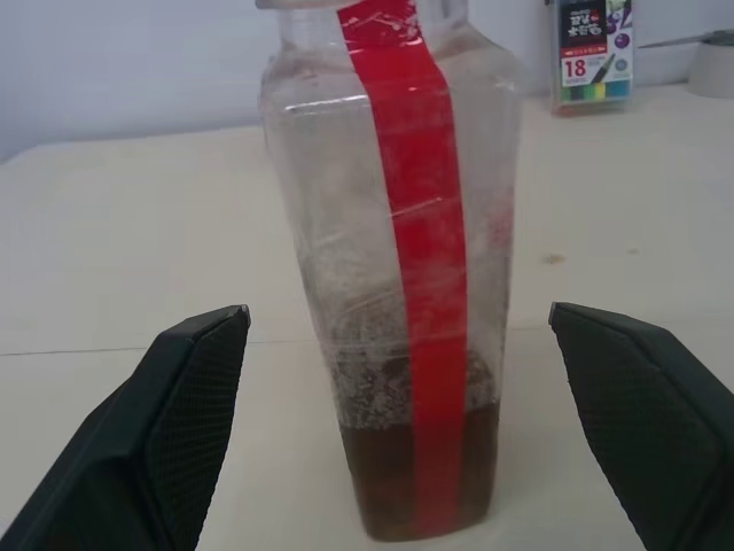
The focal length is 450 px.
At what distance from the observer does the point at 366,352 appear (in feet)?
0.34

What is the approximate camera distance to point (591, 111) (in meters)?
0.46

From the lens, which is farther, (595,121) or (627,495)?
(595,121)

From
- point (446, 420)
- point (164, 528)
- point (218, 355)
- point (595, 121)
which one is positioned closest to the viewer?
point (164, 528)

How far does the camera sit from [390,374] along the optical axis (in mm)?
106

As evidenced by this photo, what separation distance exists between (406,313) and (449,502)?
0.07m

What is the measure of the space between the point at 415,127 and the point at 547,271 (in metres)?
0.19

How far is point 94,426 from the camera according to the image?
2.35 inches

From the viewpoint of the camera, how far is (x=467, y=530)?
0.468 feet

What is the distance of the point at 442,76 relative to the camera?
0.239 feet

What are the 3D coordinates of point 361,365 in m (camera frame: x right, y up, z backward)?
(-0.002, -0.021, -0.107)

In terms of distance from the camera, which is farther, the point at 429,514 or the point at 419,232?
the point at 429,514

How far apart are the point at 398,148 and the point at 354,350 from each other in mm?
48

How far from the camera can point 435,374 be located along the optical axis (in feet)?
0.35

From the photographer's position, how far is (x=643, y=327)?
7.7cm

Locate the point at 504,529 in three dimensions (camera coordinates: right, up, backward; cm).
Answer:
(4.2, -7.9, -14.0)

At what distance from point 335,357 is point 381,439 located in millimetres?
28

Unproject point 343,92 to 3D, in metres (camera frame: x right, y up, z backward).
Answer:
(-0.004, 0.031, -0.076)

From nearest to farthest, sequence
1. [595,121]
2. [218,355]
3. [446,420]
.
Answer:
[218,355] → [446,420] → [595,121]

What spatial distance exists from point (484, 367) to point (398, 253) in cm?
4.2

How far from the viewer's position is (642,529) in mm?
71

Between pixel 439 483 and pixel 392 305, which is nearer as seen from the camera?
pixel 392 305
